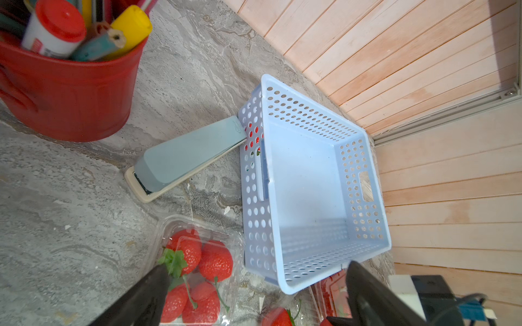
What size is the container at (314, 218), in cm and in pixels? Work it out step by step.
True size ≈ 25.1 cm
Opposite edges: (310, 99), (319, 280)
Apparent size = sqrt((319 - 310)^2 + (280 - 99)^2) = 181 px
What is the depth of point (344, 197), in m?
0.454
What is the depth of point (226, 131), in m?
0.222
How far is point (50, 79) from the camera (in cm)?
10.1
